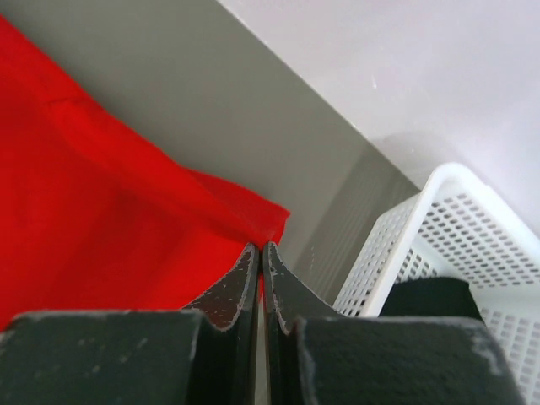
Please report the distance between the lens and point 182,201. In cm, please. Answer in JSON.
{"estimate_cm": 27.9}
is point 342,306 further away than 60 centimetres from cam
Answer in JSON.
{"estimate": false}
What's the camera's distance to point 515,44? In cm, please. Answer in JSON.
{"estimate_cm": 23.2}
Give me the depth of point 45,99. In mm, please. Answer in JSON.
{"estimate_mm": 264}
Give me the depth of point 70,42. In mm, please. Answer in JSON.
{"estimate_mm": 282}
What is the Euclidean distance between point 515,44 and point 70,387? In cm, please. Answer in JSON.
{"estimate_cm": 30.9}
